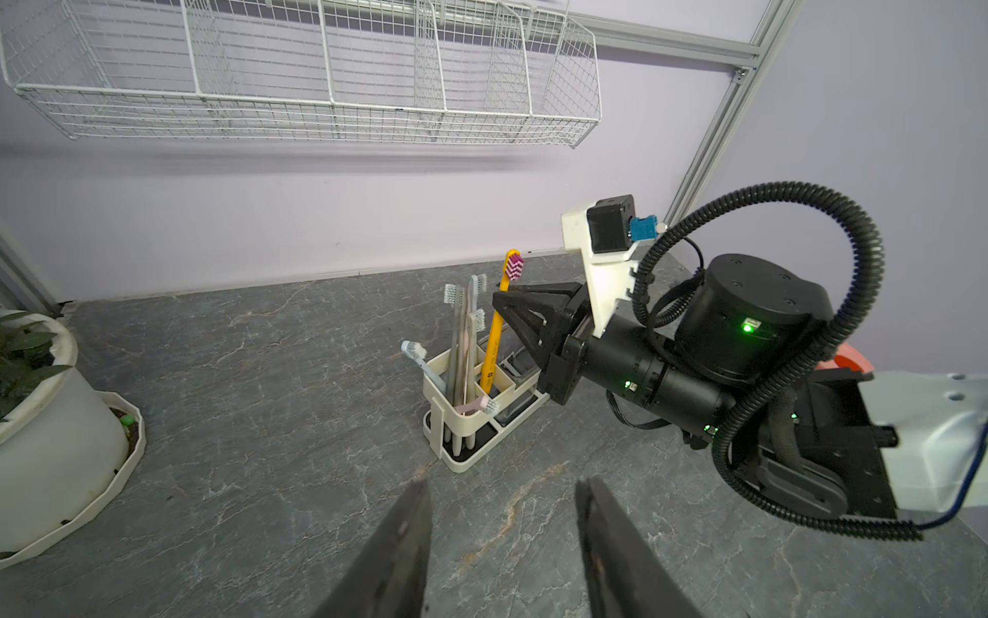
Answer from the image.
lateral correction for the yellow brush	Right.
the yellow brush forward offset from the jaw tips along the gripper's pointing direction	0.221 m.
